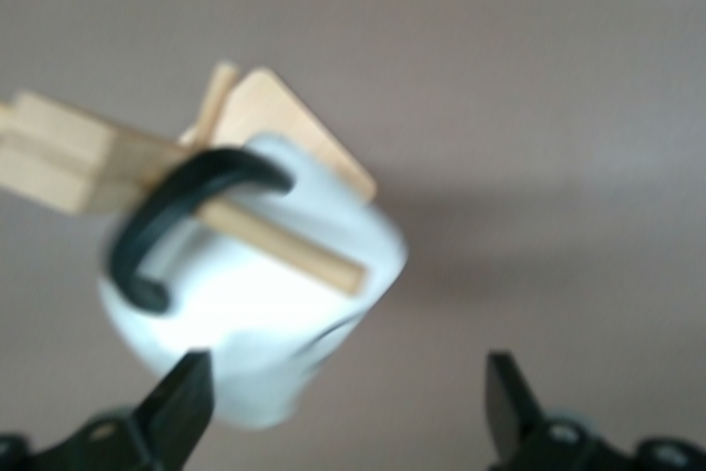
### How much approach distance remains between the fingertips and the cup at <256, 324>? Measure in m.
0.014 metres

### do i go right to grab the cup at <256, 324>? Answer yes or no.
no

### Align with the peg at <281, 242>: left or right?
left

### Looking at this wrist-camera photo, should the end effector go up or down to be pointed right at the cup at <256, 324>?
up

